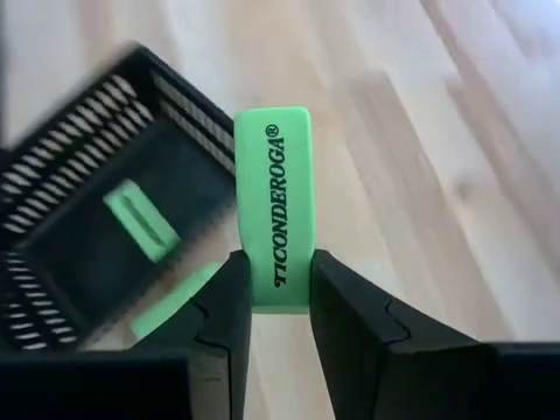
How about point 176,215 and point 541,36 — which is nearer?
point 176,215

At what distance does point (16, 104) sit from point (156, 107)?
122 mm

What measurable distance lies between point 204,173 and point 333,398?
0.582ft

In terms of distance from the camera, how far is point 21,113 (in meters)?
0.267

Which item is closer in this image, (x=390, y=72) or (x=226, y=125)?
(x=226, y=125)

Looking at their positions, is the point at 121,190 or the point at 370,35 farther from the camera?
the point at 370,35

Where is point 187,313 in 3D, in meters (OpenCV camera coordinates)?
(-0.017, 0.019, 0.068)

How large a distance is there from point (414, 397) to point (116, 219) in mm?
218

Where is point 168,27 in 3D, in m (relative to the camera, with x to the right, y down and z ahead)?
(-0.085, -0.140, 0.283)

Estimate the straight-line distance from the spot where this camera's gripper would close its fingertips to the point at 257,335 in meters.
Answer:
0.116

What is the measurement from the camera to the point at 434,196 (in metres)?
0.230

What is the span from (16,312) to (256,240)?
0.162 meters

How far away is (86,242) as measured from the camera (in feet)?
0.762

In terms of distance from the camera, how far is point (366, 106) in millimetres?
251

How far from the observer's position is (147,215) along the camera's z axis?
8.93 inches

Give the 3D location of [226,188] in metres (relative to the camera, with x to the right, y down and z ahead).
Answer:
(-0.034, -0.014, 0.237)

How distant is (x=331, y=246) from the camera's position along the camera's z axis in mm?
225

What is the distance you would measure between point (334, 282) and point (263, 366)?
14.2 centimetres

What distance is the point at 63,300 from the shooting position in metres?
0.220

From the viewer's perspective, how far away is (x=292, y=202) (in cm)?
9.7

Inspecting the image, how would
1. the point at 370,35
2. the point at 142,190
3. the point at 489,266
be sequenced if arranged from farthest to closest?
the point at 370,35 > the point at 142,190 > the point at 489,266

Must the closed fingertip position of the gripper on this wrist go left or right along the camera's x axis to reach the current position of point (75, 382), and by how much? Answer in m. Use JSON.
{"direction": "left", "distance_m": 0.020}

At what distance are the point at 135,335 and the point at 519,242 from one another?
0.732 ft

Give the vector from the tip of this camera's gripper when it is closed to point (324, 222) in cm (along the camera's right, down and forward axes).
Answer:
(2.4, -1.1, 12.0)

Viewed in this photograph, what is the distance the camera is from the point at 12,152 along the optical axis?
195 mm

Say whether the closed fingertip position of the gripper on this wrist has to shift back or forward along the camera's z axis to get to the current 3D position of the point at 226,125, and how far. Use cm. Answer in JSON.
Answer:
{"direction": "forward", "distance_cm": 8.6}

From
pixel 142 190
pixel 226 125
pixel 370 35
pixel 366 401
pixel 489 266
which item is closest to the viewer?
pixel 366 401
